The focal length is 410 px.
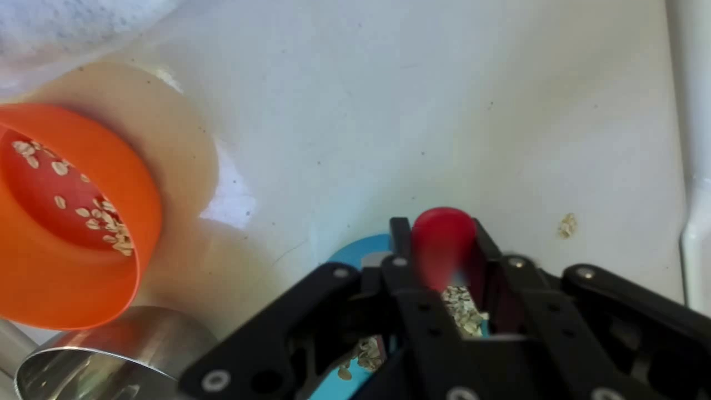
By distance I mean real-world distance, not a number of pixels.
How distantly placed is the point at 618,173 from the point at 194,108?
211mm

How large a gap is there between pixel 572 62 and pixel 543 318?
13.2 cm

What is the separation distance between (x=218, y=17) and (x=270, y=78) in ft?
0.106

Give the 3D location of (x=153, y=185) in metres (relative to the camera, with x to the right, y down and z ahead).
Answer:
(-0.106, -0.009, 0.210)

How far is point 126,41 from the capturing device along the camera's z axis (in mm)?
184

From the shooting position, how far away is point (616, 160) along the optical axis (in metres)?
0.199

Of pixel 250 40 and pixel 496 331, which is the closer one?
pixel 496 331

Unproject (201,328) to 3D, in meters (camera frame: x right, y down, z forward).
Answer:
(-0.096, 0.078, 0.250)

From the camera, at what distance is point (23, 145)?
0.686ft

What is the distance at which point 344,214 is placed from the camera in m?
0.221

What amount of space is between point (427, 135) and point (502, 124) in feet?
0.115

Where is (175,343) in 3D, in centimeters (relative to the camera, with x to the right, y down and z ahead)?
(-9.9, 7.7, 22.0)

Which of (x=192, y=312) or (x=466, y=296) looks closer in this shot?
(x=466, y=296)

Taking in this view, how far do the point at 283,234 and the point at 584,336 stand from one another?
0.557ft

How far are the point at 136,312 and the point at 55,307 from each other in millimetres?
39

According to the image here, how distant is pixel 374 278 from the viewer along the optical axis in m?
0.128

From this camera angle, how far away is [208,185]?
21.9 cm

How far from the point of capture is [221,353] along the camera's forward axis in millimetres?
88

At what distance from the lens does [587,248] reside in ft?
0.737

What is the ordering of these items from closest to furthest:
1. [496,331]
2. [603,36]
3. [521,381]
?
[521,381] → [496,331] → [603,36]

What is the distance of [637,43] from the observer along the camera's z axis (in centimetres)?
17.3

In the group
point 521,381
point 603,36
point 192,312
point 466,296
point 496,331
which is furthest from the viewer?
point 192,312

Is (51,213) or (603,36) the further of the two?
(51,213)
